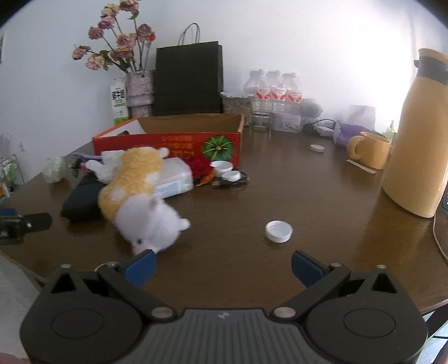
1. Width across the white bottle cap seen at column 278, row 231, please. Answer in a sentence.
That'd be about 33 millimeters.
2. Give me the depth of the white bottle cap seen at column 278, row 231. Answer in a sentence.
The camera is 235 millimeters from the white bottle cap seen at column 278, row 231.
